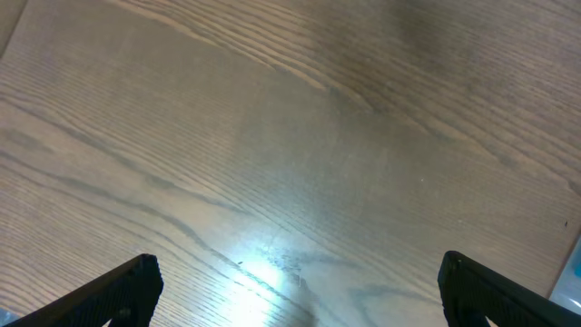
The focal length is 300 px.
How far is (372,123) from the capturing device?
14.43 inches

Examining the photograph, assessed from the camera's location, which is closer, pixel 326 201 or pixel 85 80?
pixel 326 201

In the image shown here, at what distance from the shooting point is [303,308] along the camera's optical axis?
0.366 m

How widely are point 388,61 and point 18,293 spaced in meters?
0.592

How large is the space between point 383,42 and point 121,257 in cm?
44.5

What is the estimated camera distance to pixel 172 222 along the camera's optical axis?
1.273 ft

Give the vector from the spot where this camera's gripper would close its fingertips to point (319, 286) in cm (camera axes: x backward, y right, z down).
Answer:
(-27.0, 3.4, 11.8)

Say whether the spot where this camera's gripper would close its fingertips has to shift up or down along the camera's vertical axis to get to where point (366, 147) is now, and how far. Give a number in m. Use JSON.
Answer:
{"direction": "up", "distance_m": 0.054}

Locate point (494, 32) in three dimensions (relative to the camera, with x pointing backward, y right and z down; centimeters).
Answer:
(-35.6, 24.7, -16.1)

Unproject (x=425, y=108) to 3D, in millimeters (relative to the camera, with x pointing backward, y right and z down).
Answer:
(-361, 163, -68)

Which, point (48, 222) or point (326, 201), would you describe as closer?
point (326, 201)

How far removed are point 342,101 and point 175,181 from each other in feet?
0.791

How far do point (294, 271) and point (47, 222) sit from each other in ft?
1.151

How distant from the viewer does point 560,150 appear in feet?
1.124

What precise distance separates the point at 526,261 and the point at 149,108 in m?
0.508

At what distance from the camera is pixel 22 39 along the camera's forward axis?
0.422 m

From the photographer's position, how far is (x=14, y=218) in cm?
41.2

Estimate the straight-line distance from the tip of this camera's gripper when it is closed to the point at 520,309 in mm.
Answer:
60

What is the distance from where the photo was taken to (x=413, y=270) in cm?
35.4

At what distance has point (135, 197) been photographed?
0.395 metres

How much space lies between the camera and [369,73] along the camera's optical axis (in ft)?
1.213

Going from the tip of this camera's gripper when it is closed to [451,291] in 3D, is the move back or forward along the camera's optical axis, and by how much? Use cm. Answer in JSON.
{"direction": "back", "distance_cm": 2.4}

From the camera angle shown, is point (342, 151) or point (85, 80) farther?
point (85, 80)

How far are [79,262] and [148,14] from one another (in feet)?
1.166

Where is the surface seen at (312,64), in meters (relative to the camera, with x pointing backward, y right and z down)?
(-0.377, 0.026, -0.127)
